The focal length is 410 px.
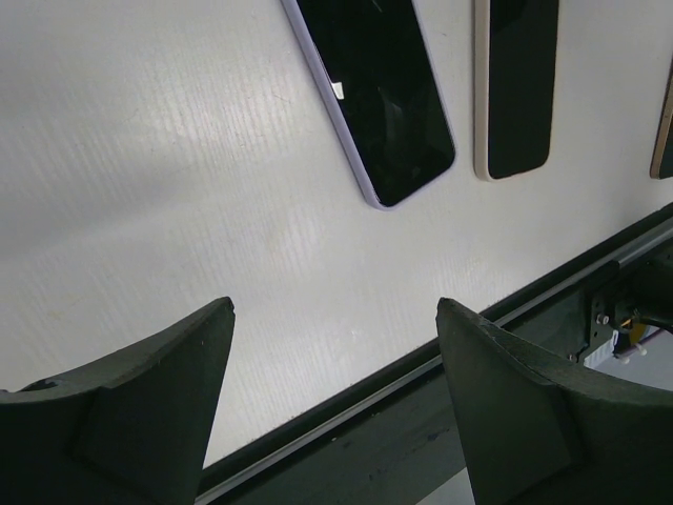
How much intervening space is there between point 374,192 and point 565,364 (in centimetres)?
18.7

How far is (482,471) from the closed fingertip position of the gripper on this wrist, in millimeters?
70

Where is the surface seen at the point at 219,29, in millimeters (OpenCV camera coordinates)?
(-59, -113, 202)

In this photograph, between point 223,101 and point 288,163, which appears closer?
point 223,101

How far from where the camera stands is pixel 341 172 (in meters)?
0.257

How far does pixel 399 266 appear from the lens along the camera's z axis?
0.303 m

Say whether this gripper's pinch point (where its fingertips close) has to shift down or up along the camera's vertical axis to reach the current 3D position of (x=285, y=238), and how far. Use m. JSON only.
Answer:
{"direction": "up", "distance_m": 0.030}

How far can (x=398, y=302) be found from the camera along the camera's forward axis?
31.2 cm

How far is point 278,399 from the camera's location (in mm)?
284

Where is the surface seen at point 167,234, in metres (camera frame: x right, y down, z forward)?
(-0.090, -0.013, 0.218)

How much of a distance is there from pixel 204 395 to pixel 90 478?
0.168 ft

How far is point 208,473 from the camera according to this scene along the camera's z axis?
274 mm

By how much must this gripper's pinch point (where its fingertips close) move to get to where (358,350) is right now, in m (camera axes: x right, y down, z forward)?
(0.016, 0.051, 0.157)

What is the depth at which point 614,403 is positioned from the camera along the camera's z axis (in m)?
0.054

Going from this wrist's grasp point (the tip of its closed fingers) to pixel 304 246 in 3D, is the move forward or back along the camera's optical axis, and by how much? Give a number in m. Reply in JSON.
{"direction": "forward", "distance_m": 0.110}

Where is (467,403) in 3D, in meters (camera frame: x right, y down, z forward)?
(0.037, 0.041, 0.117)

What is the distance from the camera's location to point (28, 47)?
0.558 feet

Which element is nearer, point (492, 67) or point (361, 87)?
point (361, 87)

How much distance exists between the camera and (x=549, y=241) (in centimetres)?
38.3

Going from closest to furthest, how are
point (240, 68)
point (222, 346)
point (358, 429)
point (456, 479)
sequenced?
1. point (222, 346)
2. point (240, 68)
3. point (358, 429)
4. point (456, 479)

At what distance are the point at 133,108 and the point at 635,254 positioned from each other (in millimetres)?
521

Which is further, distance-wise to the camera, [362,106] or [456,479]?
[456,479]

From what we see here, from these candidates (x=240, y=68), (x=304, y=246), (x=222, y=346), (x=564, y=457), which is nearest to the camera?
(x=564, y=457)

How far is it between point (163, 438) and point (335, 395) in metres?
0.229

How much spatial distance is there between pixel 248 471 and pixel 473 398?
0.771ft

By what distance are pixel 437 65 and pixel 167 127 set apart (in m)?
0.175

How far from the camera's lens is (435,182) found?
0.296m
